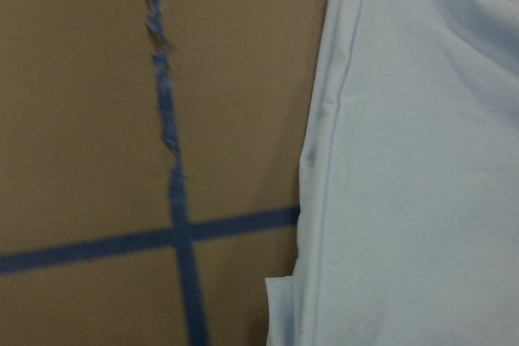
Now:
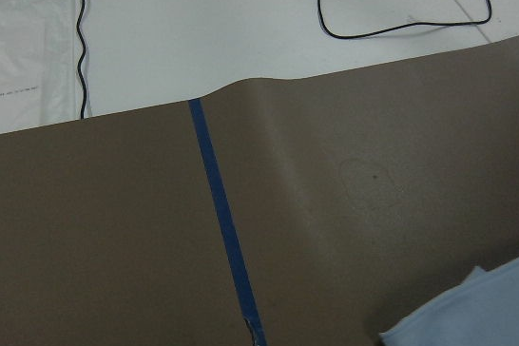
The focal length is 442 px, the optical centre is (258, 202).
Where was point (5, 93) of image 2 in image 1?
out of view
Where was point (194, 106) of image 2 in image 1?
out of view
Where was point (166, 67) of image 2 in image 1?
out of view
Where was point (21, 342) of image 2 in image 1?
out of view
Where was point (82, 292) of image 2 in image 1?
out of view
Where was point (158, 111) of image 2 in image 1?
out of view
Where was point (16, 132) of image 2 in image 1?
out of view
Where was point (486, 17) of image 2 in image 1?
out of view
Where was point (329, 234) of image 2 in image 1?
out of view
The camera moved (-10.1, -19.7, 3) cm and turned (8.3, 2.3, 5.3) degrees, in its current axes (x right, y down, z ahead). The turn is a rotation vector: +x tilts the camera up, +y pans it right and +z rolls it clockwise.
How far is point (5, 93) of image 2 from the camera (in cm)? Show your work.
Same point in image 1: out of view, so can't triangulate
Estimated depth ≈ 52.6 cm
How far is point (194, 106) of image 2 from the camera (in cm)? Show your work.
Same point in image 1: out of view, so can't triangulate
Estimated depth ≈ 37.9 cm
